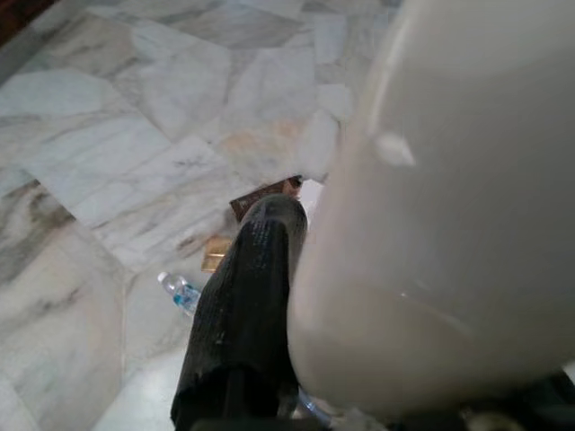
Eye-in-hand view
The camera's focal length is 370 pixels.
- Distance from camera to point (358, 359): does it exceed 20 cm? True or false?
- false
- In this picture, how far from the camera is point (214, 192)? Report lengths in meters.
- 0.980 m
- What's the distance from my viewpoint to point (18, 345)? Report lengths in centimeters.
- 77.8 cm
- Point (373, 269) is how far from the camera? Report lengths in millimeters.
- 67 mm
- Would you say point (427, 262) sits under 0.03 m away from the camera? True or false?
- false
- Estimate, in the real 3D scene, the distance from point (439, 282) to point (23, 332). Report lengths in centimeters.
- 98.6 cm
